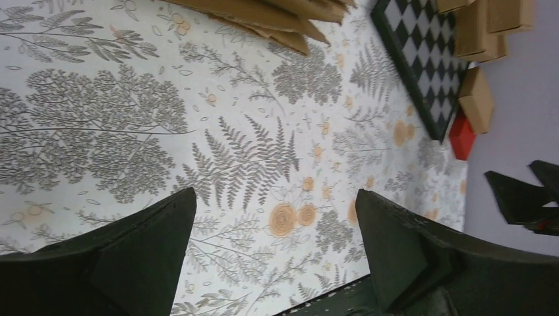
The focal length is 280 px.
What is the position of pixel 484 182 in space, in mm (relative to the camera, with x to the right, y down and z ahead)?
(522, 56, 721)

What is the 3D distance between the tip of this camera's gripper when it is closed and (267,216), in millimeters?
176

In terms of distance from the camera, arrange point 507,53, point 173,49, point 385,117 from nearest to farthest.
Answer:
1. point 173,49
2. point 385,117
3. point 507,53

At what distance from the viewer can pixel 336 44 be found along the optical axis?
376 millimetres

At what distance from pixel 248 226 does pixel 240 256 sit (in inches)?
1.25

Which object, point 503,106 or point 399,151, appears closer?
point 399,151

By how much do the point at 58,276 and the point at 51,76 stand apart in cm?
19.1

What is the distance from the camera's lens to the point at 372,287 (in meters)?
0.467

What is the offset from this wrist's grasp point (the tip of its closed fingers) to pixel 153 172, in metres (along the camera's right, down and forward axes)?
(-0.105, -0.009, 0.088)

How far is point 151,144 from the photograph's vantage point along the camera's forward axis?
234 millimetres

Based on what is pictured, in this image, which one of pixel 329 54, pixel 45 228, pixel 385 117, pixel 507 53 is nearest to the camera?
pixel 45 228

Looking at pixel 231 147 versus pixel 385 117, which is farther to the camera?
pixel 385 117

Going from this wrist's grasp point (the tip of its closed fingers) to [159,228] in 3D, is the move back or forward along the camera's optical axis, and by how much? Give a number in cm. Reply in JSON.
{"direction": "back", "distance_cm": 4.5}

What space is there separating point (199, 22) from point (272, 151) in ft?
0.478

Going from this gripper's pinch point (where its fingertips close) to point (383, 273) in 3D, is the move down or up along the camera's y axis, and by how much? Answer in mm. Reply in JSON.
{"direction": "down", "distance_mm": 26}

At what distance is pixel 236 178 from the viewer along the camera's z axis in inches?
11.40

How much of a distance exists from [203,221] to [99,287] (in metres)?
0.202

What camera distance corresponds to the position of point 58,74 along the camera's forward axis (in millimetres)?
193

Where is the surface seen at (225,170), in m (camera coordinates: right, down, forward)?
(-0.055, 0.010, 0.280)

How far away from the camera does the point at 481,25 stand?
543 mm

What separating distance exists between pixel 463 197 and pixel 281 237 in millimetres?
627

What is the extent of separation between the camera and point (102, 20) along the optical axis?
20.7 cm

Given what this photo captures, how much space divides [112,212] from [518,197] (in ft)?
1.689

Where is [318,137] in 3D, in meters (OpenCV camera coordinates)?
(0.049, -0.031, 0.365)

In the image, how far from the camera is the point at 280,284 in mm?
337

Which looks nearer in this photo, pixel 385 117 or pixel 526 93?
pixel 385 117

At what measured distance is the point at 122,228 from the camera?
90 millimetres
